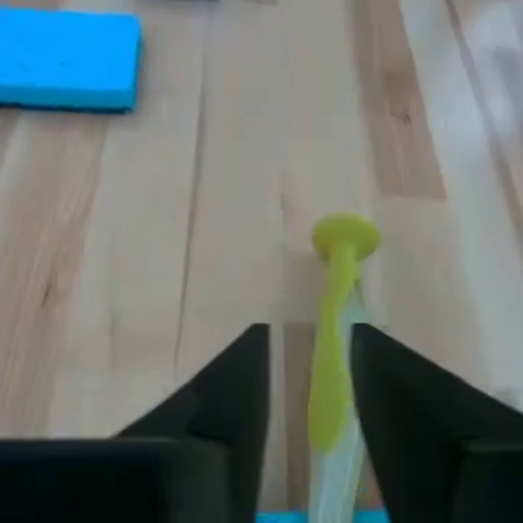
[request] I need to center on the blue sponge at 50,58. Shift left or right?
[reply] Left
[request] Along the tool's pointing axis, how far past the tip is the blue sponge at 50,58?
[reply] 16 cm
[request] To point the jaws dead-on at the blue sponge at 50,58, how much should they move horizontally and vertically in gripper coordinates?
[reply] 12 cm to the left, then 7 cm up
